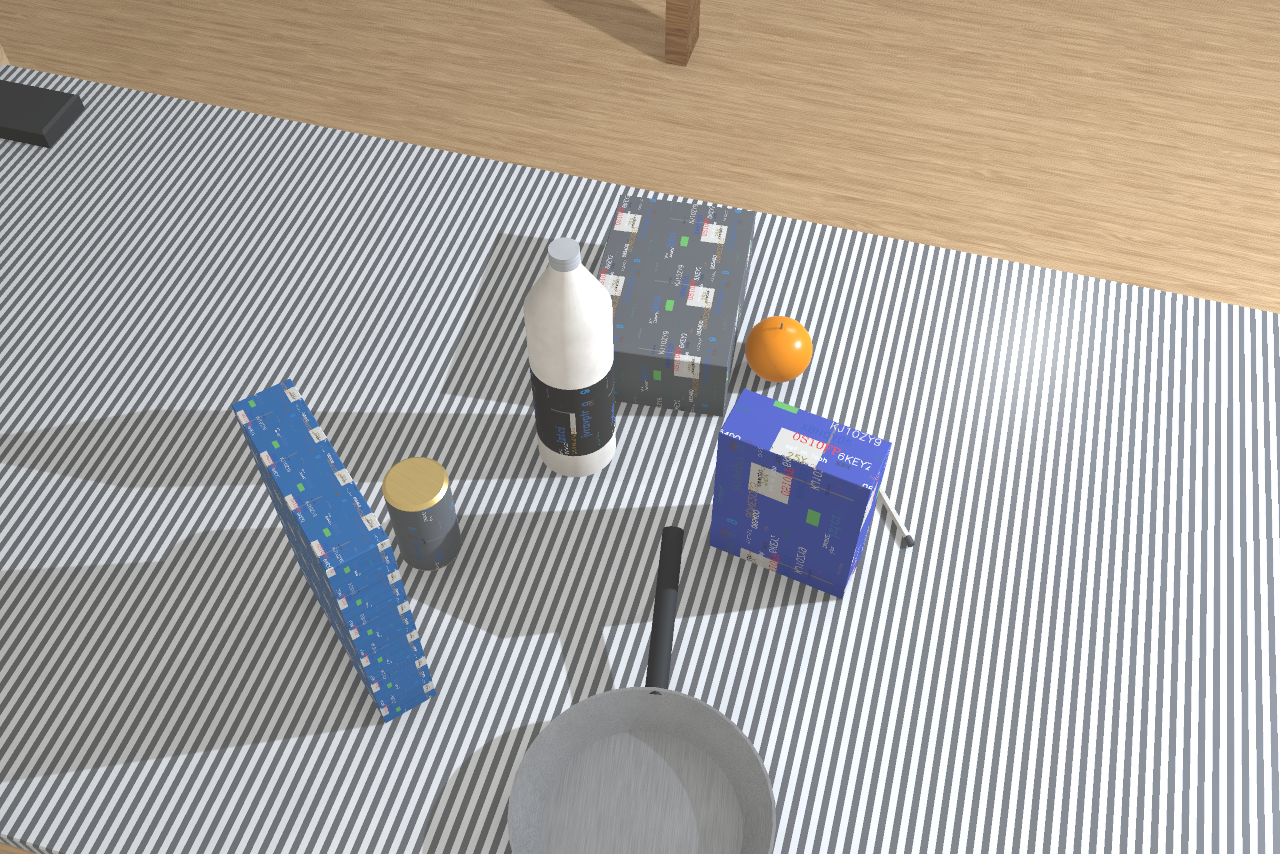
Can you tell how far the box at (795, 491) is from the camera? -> 1.18 meters
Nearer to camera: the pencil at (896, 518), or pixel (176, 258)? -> the pencil at (896, 518)
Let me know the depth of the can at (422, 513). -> 1.22 meters
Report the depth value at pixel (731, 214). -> 1.50 meters
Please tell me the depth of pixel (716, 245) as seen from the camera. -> 1.47 meters
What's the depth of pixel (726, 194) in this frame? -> 2.56 meters
